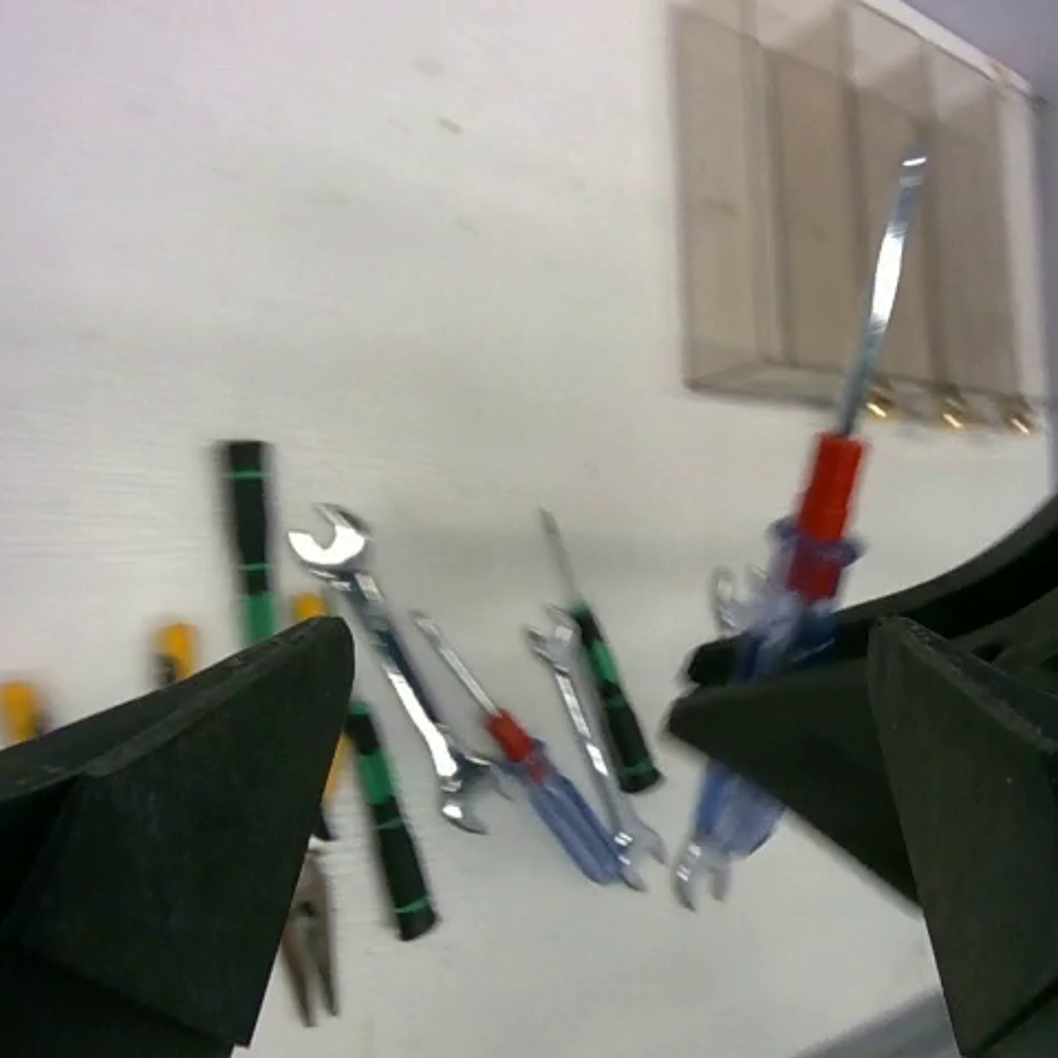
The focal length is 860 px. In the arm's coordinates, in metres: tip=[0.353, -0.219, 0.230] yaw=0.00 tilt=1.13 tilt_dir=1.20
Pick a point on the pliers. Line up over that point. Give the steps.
Pliers: at (309, 937)
Going straight down, the gripper lands at: (270, 642)
Offset right in the image: about 0.018 m
Offset up in the image: about -0.111 m
Image right, in the arm's axes = (cos(yaw), sin(yaw)) = (cos(0.00), sin(0.00)) = (1.000, 0.000)
Image up, in the arm's axes = (-sin(yaw), cos(yaw)) = (0.000, 1.000)
Move = offset right * image right + offset up * image up = 0.018 * (1.000, 0.000) + (-0.111) * (0.000, 1.000) = (0.018, -0.111) m
New position = tip + move = (0.353, -0.219) + (0.018, -0.111) = (0.371, -0.330) m
Distance to move = sqrt(0.018^2 + (-0.111)^2) = 0.112 m
Lined up to begin with (within 0.02 m)? 0.112 >= 0.02, so no
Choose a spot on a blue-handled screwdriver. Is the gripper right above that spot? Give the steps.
Blue-handled screwdriver: at (554, 794)
Going straight down, the gripper lands at: (270, 642)
Offset right in the image: about 0.122 m
Offset up in the image: about -0.067 m
Image right, in the arm's axes = (cos(yaw), sin(yaw)) = (cos(0.00), sin(0.00)) = (1.000, 0.000)
Image up, in the arm's axes = (-sin(yaw), cos(yaw)) = (0.000, 1.000)
Move = offset right * image right + offset up * image up = 0.122 * (1.000, 0.000) + (-0.067) * (0.000, 1.000) = (0.122, -0.067) m
New position = tip + move = (0.353, -0.219) + (0.122, -0.067) = (0.475, -0.286) m
Distance to move = sqrt(0.122^2 + (-0.067)^2) = 0.139 m
Lined up (within 0.02 m)? 0.139 >= 0.02, so no
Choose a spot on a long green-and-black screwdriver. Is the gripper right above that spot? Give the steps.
Long green-and-black screwdriver: at (638, 772)
Going straight down, the gripper lands at: (270, 642)
Offset right in the image: about 0.168 m
Offset up in the image: about -0.062 m
Image right, in the arm's axes = (cos(yaw), sin(yaw)) = (cos(0.00), sin(0.00)) = (1.000, 0.000)
Image up, in the arm's axes = (-sin(yaw), cos(yaw)) = (0.000, 1.000)
Move = offset right * image right + offset up * image up = 0.168 * (1.000, 0.000) + (-0.062) * (0.000, 1.000) = (0.168, -0.062) m
New position = tip + move = (0.353, -0.219) + (0.168, -0.062) = (0.521, -0.281) m
Distance to move = sqrt(0.168^2 + (-0.062)^2) = 0.179 m
Lined up (within 0.02 m)? 0.179 >= 0.02, so no
